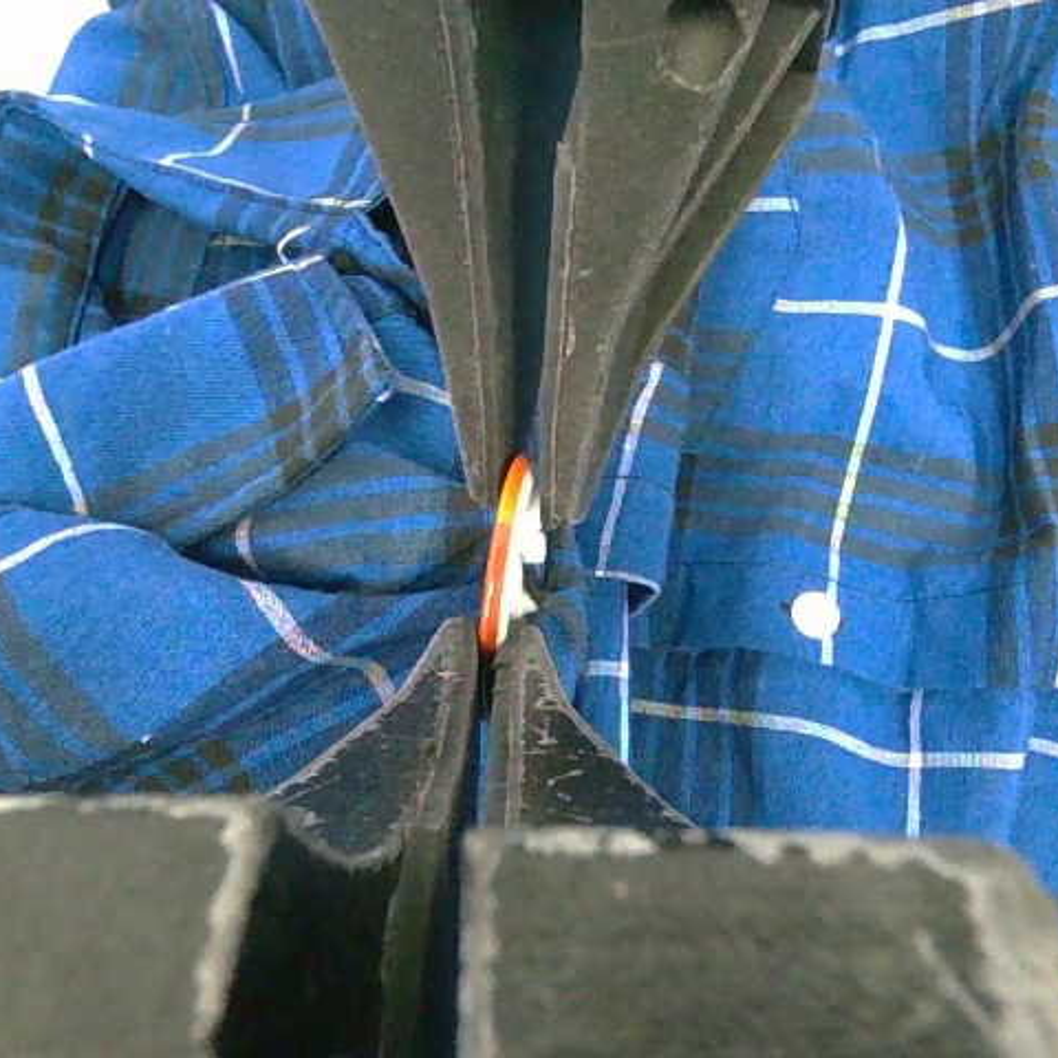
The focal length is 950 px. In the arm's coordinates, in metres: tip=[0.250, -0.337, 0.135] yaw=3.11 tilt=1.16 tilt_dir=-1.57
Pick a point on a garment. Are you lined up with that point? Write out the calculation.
Garment: at (1010, 578)
Going straight down, the gripper lands at: (547, 713)
Offset right in the picture ≈ 0.116 m
Offset up in the picture ≈ 0.031 m
Picture right, in the arm's axes = (cos(yaw), sin(yaw)) = (cos(3.11), sin(3.11)) = (-1.000, 0.032)
Picture up, in the arm's axes = (-sin(yaw), cos(yaw)) = (-0.032, -1.000)
Move = offset right * picture right + offset up * picture up = 0.116 * (-1.000, 0.032) + 0.031 * (-0.032, -1.000) = (-0.117, -0.027) m
Goal = tip + move = (0.250, -0.337) + (-0.117, -0.027) = (0.133, -0.364) m
Distance to move = sqrt((-0.117)^2 + (-0.027)^2) = 0.120 m
Lined up (within 0.02 m)? 0.120 >= 0.02, so no
